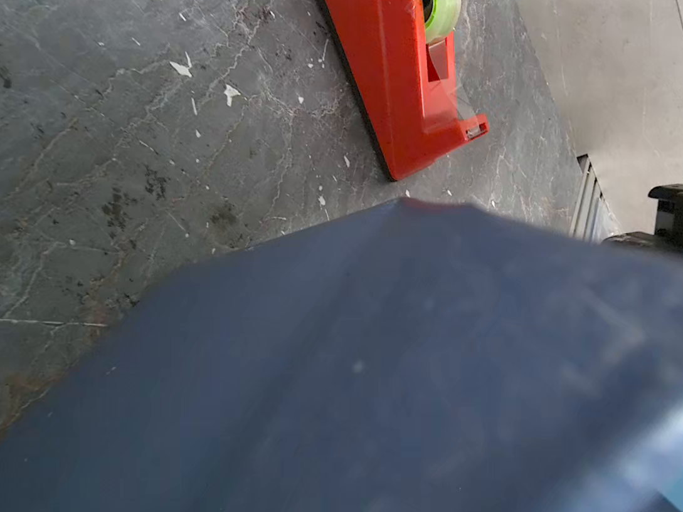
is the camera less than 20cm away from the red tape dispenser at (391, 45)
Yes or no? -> No.
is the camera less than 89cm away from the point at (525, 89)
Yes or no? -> Yes.
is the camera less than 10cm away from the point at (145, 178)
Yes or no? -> No.
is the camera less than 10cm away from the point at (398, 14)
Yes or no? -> No.
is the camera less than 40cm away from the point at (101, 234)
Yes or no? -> Yes.
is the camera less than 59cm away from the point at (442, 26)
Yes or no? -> Yes.
